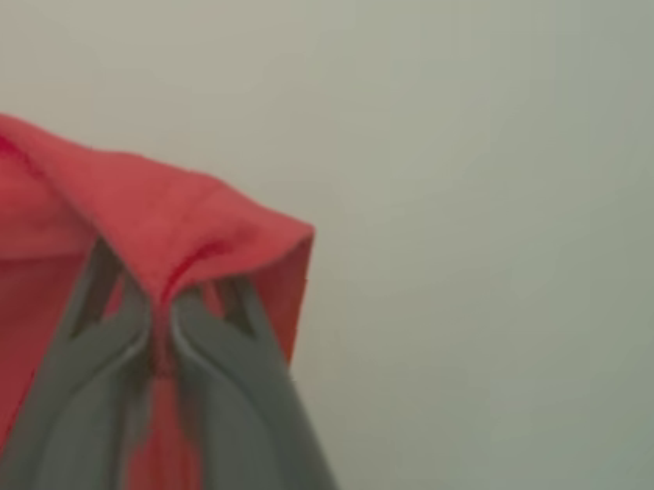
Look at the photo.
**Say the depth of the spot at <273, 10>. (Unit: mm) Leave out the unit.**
283

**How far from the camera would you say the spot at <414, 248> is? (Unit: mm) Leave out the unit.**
325

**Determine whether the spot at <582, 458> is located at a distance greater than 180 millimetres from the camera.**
yes

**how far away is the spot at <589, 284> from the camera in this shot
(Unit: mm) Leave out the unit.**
330

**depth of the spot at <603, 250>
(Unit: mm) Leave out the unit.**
324

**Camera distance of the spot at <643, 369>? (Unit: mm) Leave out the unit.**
347

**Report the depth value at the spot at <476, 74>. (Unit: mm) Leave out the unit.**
294

